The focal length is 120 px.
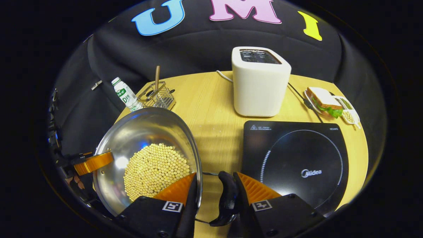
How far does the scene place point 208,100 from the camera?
38.6 cm

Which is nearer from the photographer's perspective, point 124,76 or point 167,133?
point 167,133

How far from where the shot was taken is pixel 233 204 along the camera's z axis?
0.069m

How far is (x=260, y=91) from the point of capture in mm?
223

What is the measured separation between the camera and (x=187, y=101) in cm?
40.9

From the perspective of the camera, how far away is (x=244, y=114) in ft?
0.971

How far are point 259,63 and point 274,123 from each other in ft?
0.472

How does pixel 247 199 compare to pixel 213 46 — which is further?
pixel 213 46

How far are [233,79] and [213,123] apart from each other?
14.2 centimetres

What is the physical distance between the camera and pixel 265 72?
0.588ft

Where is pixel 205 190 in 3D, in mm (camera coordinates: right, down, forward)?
(-14, 168, 193)

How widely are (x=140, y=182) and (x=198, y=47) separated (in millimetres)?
678

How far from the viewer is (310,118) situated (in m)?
0.248

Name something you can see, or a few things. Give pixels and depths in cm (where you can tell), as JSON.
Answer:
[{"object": "steel pot", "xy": [144, 128], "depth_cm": 21.1}, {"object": "black induction cooktop", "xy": [299, 161], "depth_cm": 15.1}, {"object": "white toaster", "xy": [259, 81], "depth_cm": 20.0}, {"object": "wooden table", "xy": [208, 100], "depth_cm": 38.6}, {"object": "sandwich", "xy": [325, 100]}]

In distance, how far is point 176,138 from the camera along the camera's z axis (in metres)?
0.189

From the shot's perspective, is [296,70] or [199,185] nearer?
[199,185]

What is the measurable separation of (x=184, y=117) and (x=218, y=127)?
122mm

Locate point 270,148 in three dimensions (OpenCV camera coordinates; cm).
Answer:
(10.9, 6.2, 18.6)
